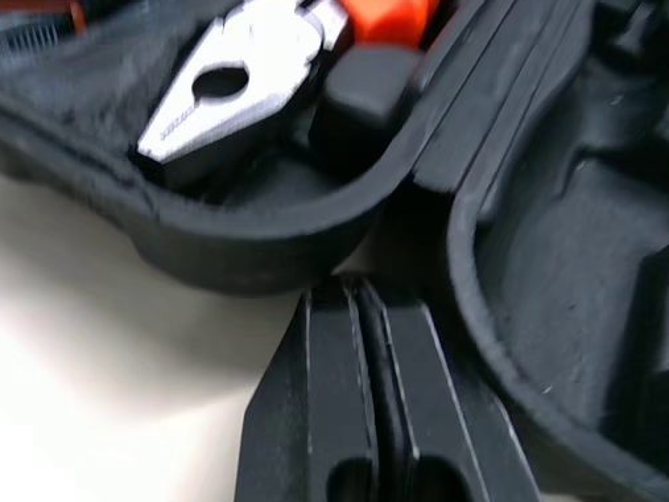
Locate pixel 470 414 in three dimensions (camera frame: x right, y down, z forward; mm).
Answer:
(16, 19, 59)

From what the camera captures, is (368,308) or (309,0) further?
(309,0)

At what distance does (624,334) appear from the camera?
98mm

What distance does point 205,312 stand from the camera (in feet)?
0.326

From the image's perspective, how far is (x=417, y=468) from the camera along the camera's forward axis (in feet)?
0.182

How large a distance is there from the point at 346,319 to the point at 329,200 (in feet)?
0.059

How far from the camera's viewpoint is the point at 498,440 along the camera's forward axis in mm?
57

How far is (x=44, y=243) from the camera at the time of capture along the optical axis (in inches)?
4.11

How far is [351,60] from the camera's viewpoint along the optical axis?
10.1cm

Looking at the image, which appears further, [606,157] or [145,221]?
[606,157]

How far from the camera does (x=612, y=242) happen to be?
4.45 inches

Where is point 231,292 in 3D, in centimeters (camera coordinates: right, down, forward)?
(-2.0, 0.8, 9.8)

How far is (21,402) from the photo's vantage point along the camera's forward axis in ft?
0.296

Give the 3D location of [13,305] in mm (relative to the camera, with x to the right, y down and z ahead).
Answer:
(-63, 11, 99)

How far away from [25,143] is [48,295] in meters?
0.036

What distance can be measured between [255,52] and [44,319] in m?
0.064

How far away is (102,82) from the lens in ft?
0.289

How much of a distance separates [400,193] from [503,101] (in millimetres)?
29

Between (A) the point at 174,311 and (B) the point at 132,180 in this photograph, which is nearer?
(B) the point at 132,180

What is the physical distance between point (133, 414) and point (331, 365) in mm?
48
